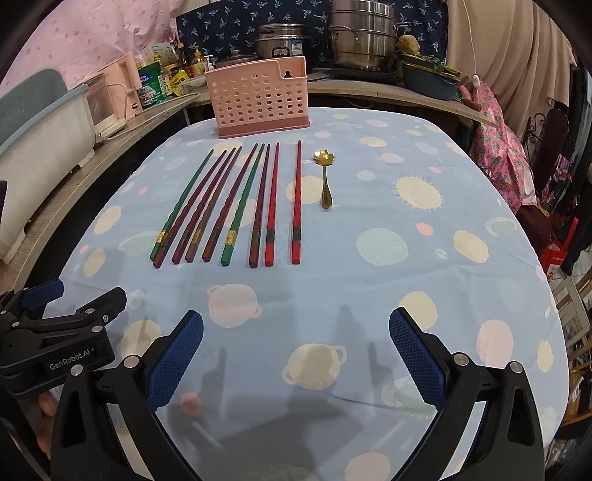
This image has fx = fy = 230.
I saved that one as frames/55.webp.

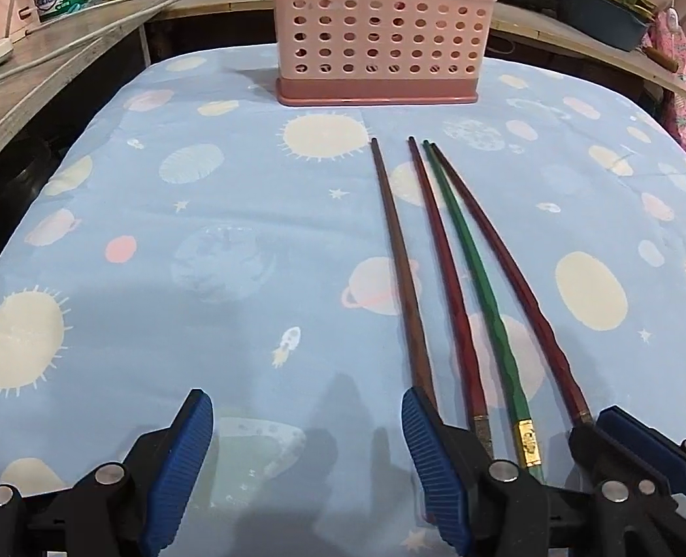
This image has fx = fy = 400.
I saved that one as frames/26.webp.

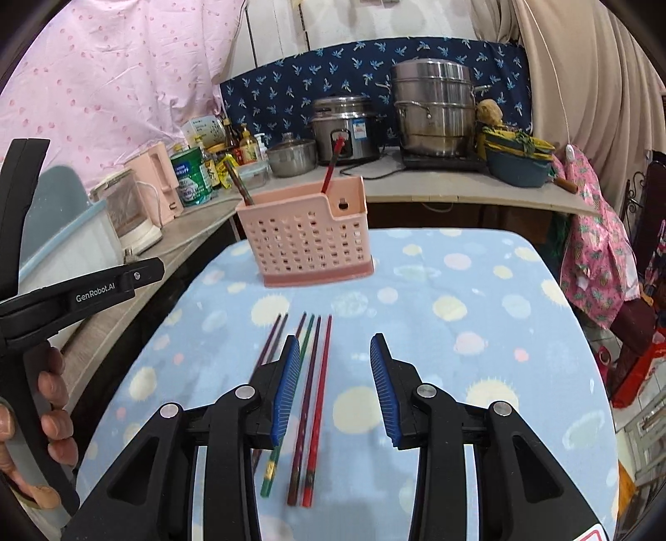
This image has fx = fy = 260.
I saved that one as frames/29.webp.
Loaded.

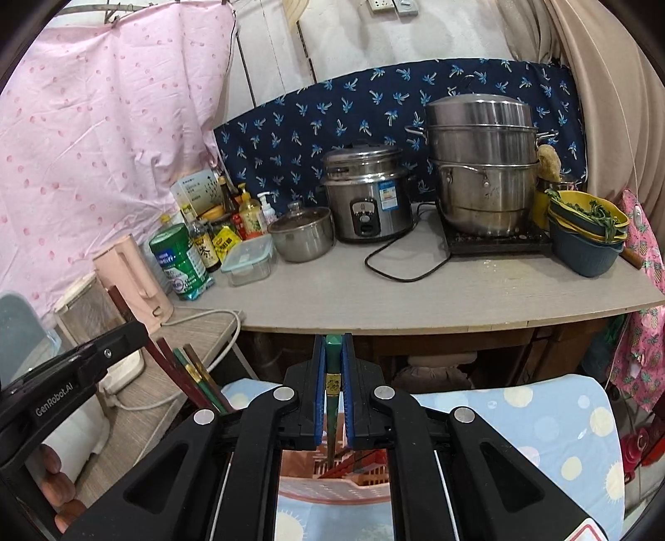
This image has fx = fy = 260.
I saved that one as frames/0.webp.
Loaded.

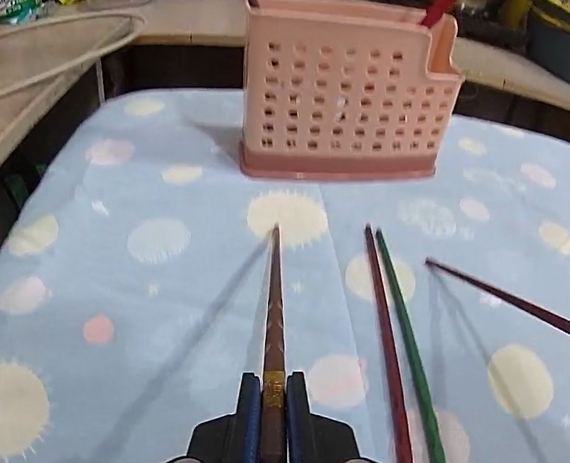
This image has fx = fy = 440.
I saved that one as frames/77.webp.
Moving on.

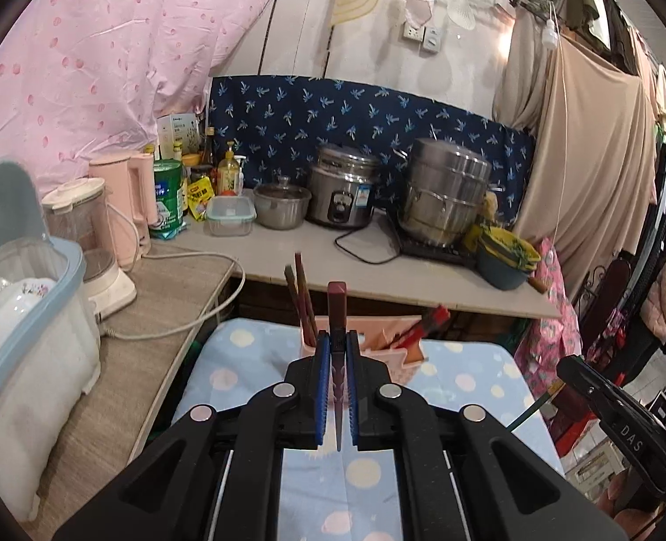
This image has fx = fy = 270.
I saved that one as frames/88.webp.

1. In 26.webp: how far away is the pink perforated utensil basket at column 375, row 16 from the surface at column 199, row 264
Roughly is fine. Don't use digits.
twenty-three centimetres
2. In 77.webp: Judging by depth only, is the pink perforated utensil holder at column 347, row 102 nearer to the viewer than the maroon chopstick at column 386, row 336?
no
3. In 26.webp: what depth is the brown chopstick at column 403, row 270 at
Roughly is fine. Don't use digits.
twenty centimetres
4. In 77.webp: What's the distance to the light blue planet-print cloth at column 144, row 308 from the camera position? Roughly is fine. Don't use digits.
twenty-six centimetres
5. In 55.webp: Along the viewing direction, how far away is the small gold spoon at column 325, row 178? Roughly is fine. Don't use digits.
twenty-eight centimetres
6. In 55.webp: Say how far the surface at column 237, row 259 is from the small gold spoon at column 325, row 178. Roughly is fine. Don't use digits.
fifteen centimetres
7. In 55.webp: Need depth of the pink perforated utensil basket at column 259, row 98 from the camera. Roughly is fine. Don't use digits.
thirty-five centimetres
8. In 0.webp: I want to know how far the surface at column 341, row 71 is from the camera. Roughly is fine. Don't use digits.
seventy-four centimetres
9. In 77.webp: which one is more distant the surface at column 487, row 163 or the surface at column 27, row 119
the surface at column 487, row 163
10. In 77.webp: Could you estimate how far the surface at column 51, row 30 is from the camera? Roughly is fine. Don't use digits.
fifty centimetres
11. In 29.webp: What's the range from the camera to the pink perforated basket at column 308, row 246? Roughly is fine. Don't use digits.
thirty-seven centimetres
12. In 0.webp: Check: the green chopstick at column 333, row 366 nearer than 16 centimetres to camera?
yes
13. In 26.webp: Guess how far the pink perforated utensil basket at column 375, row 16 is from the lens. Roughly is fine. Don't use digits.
twenty-six centimetres
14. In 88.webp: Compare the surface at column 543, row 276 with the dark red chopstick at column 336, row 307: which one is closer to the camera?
the dark red chopstick at column 336, row 307
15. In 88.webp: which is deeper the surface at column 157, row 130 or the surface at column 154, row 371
the surface at column 157, row 130
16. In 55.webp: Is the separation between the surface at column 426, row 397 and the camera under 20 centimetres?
yes
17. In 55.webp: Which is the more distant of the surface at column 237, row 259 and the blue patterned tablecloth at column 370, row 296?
the surface at column 237, row 259
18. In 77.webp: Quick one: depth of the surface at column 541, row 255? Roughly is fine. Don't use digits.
thirty-three centimetres
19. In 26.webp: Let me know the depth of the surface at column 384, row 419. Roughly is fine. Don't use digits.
fifteen centimetres
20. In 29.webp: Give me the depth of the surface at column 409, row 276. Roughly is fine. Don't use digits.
thirty-nine centimetres
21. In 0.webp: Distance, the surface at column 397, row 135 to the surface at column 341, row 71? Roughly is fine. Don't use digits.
thirty-six centimetres
